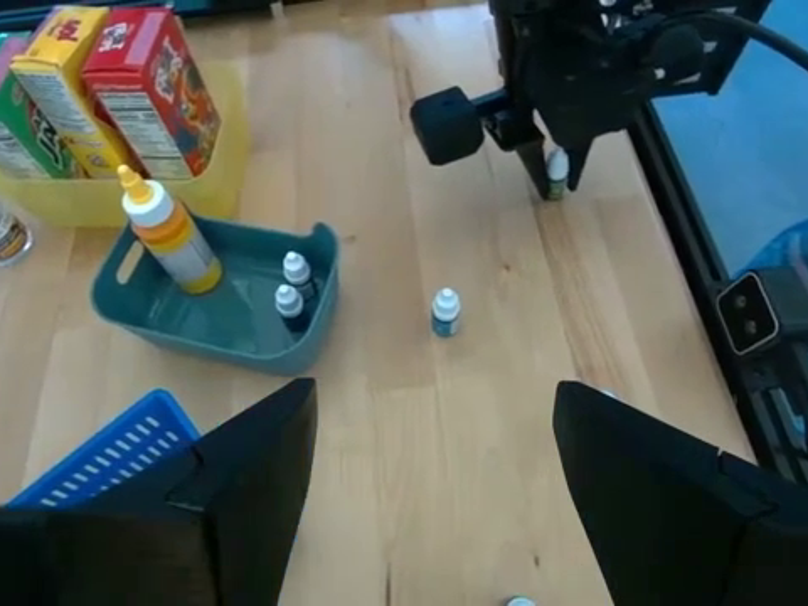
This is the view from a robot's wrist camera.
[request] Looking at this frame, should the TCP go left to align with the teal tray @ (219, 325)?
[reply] yes
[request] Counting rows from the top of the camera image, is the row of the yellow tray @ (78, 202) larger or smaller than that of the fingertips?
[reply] smaller
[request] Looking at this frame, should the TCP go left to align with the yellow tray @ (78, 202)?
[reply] yes
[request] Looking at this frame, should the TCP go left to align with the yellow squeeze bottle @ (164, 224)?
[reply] yes
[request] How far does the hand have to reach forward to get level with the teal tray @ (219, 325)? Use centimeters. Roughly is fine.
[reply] 28 centimeters
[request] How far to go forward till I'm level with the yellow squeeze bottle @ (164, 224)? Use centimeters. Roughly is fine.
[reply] 25 centimeters
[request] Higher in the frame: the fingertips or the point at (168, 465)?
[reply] the fingertips
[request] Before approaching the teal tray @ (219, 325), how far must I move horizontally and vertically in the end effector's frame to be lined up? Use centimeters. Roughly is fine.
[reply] left: 13 centimeters, down: 9 centimeters
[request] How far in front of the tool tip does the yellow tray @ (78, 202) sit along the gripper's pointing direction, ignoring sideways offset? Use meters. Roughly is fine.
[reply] 0.32 meters
